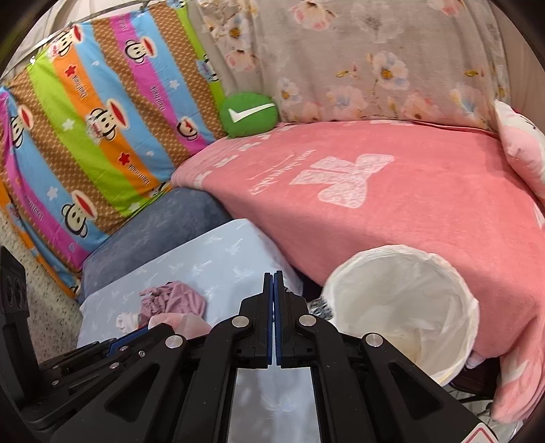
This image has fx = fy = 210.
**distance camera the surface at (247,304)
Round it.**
9 centimeters

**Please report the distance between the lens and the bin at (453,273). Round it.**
23 centimeters

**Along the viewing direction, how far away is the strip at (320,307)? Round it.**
28 centimeters

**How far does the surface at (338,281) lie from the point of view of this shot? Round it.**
31 centimeters

